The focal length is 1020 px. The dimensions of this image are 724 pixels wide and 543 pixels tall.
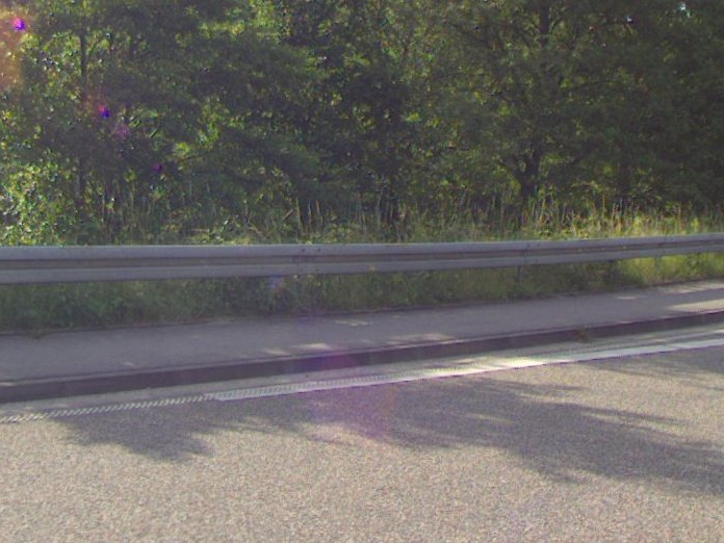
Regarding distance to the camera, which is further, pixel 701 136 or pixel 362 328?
pixel 701 136

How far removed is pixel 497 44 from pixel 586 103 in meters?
2.82

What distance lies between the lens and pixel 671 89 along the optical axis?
2624 centimetres

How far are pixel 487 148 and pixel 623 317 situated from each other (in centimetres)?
1676

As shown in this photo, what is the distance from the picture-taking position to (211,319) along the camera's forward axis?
953 cm

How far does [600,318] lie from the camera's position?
12.0 metres

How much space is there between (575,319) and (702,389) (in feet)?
10.4

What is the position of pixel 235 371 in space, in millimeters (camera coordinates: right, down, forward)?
(-1023, 771, 8168)

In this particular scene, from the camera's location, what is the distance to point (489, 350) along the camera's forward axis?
9.77m

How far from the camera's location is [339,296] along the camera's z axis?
36.3 feet

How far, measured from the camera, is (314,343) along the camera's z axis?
8983 millimetres

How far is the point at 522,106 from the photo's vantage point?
26.0 meters

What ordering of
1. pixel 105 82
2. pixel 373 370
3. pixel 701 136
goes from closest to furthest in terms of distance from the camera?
pixel 373 370 → pixel 105 82 → pixel 701 136

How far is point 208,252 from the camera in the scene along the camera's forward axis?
32.5ft

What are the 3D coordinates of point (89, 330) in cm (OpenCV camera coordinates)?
(-234, 50, 860)

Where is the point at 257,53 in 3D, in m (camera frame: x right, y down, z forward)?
(-1.62, -3.23, 15.59)

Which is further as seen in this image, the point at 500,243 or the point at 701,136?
the point at 701,136

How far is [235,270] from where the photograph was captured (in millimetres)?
10318

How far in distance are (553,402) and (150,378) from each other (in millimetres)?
2961

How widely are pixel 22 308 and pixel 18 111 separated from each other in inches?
199

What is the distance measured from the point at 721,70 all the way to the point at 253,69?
14.1 m

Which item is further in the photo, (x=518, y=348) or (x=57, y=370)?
(x=518, y=348)

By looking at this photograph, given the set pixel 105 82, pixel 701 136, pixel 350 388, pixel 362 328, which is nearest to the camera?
pixel 350 388
